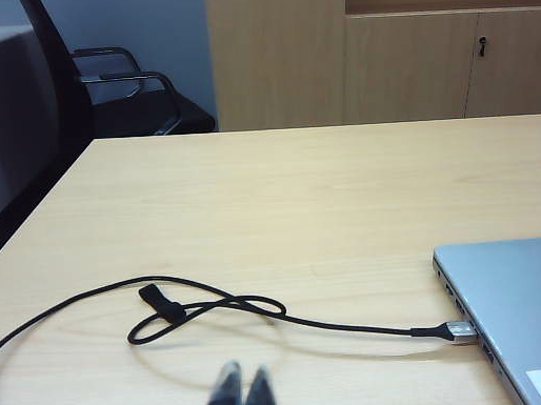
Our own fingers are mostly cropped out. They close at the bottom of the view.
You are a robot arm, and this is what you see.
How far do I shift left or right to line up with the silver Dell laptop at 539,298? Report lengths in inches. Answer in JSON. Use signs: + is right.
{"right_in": 6.9}
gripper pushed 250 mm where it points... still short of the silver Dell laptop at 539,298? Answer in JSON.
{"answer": false}
